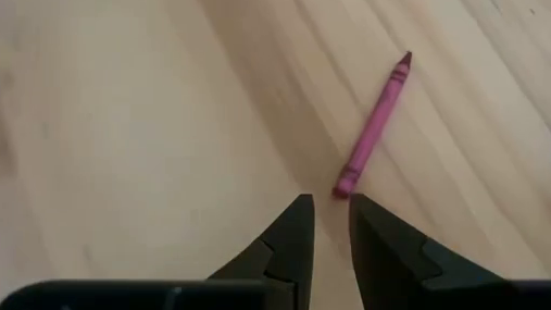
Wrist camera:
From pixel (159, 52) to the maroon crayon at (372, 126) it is 11.5 cm.
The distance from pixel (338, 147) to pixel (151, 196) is 9.1 cm.
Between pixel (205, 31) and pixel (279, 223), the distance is 13.9 cm.
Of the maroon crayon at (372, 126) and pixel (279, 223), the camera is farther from the maroon crayon at (372, 126).
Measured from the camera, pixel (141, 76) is 18.0 cm away.
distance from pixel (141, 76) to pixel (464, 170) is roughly 17.1 cm
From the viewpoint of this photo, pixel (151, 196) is 16.5 cm away.
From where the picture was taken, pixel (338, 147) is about 17.5 cm away.
